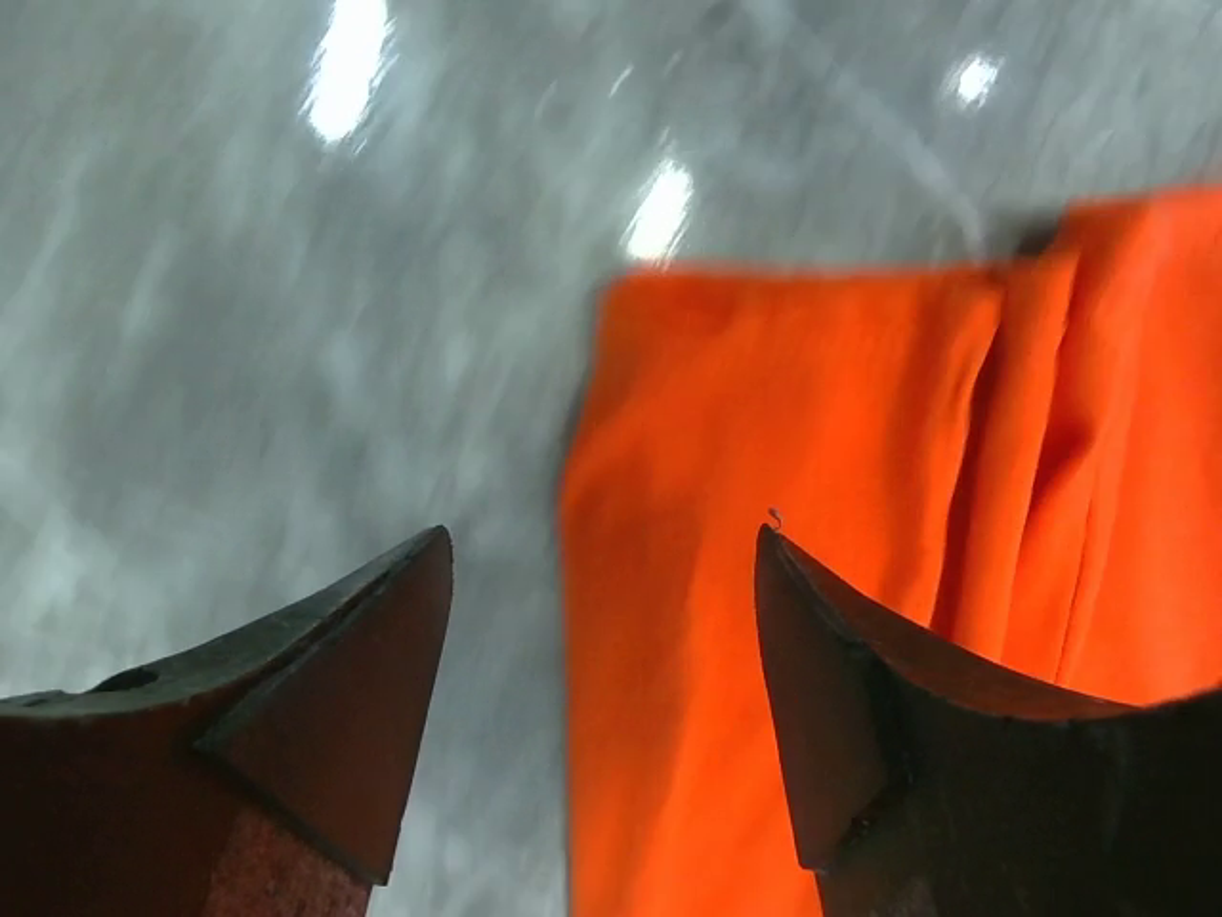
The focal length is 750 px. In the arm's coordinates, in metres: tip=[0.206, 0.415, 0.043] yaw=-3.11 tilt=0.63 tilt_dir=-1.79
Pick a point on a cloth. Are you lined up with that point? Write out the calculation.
Cloth: pixel (986, 440)
Spot straight below the gripper: (583, 503)
Offset right in the image: about 0.089 m
Offset up in the image: about 0.015 m
Image right, in the arm's axes = (cos(yaw), sin(yaw)) = (cos(-3.11), sin(-3.11)) = (-1.000, -0.032)
Image up, in the arm's axes = (-sin(yaw), cos(yaw)) = (0.032, -1.000)
Move = offset right * image right + offset up * image up = 0.089 * (-1.000, -0.032) + 0.015 * (0.032, -1.000) = (-0.089, -0.018) m
Goal = tip + move = (0.206, 0.415) + (-0.089, -0.018) = (0.117, 0.397) m
Distance to move = sqrt((-0.089)^2 + (-0.018)^2) = 0.091 m
Lined up (within 0.02 m)? 0.091 >= 0.02, so no
